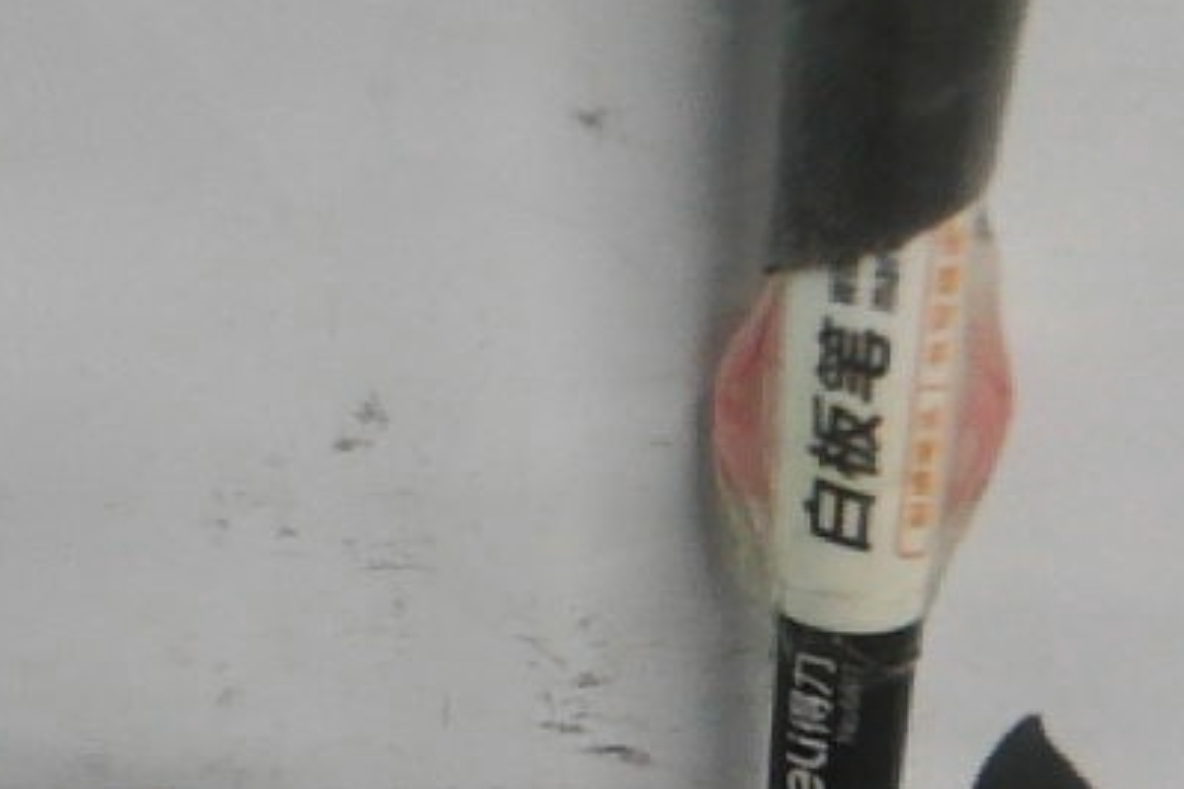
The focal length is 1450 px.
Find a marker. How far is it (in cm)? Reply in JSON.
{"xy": [865, 369], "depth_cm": 12.5}
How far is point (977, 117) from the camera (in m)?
0.12
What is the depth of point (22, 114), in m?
0.14
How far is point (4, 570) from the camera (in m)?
0.17
